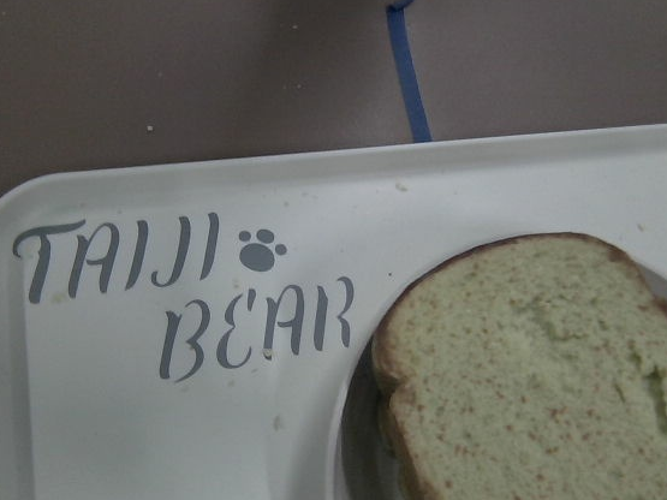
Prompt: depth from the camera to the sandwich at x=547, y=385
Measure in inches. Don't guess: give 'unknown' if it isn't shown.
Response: 7.2 inches

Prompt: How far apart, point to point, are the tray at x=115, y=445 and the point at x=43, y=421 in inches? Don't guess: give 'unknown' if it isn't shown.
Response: 1.1 inches

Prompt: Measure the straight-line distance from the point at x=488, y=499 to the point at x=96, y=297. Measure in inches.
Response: 6.2 inches

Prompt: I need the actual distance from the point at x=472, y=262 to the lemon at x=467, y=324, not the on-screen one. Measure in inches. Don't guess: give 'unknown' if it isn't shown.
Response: unknown

